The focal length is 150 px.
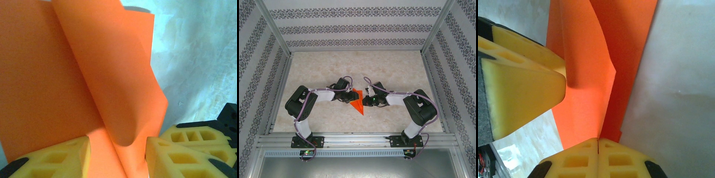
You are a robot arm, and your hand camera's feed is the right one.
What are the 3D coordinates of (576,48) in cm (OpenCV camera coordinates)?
(-1.4, -2.9, 10.1)

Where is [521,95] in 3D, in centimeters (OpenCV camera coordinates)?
(-3.2, 0.2, 6.1)

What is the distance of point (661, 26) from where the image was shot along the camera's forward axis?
0.071 meters

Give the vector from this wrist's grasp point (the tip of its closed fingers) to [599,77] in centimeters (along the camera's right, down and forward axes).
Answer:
(0.1, -4.4, 0.2)

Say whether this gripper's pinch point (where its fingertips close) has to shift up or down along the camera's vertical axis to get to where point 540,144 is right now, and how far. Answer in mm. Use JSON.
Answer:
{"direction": "down", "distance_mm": 26}

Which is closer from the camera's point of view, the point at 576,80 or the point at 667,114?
the point at 667,114

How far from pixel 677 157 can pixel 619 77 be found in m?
0.051

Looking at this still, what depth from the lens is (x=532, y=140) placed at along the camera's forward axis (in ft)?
0.589

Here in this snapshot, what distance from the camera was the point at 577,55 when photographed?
0.102 metres

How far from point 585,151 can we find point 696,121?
5.4 cm

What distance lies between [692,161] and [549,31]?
0.447 feet

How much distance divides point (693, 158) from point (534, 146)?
16.8cm

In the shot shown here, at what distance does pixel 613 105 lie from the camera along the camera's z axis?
91mm

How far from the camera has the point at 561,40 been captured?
11.9 cm

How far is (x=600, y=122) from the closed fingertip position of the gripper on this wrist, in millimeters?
15

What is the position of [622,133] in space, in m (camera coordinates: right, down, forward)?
(0.017, 0.027, 0.093)

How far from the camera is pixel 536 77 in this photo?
0.065 metres

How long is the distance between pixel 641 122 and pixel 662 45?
1.67 inches

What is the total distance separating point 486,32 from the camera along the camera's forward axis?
10.3 cm

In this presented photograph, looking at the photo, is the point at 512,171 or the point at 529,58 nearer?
the point at 529,58

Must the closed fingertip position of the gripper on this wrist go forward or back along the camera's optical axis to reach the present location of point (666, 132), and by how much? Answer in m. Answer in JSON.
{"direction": "back", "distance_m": 0.018}

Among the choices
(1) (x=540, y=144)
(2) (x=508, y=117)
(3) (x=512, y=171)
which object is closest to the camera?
(2) (x=508, y=117)

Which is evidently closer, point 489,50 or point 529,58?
point 489,50

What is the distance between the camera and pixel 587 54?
98mm

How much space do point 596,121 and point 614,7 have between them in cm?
7.2

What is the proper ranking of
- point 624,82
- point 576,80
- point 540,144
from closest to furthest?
point 624,82
point 576,80
point 540,144

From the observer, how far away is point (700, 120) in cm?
6.5
